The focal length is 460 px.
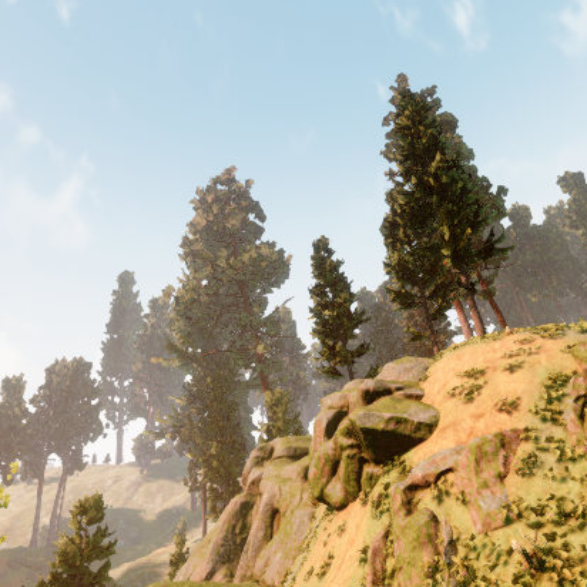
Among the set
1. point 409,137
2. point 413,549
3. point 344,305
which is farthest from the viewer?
point 344,305

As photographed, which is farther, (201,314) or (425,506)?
(201,314)

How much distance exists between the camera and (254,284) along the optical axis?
231ft

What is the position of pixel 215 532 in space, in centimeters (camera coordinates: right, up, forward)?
(-484, -1524, 3241)

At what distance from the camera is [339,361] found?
36261 mm

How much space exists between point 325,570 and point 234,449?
50.7 meters

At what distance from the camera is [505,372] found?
50.2ft

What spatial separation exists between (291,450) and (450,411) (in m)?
22.4

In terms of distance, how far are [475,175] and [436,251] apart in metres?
31.4

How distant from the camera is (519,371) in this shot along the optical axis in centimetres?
1497

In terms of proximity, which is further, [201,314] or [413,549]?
[201,314]

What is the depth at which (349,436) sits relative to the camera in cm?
1835

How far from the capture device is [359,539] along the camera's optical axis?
627 inches

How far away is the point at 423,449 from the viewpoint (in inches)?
610

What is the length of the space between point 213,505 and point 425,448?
53297 mm

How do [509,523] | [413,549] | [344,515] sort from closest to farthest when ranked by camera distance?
[509,523] → [413,549] → [344,515]

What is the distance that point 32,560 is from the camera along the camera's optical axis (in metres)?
88.5

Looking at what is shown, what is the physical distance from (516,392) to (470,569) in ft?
17.3

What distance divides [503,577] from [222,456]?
57.3 metres

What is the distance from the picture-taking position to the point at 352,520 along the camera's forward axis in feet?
56.3

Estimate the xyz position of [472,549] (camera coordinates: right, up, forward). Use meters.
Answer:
(4.49, -6.26, 11.89)

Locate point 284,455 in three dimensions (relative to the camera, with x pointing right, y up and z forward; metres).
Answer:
(-0.49, -11.78, 35.88)

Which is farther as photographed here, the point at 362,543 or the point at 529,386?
the point at 362,543
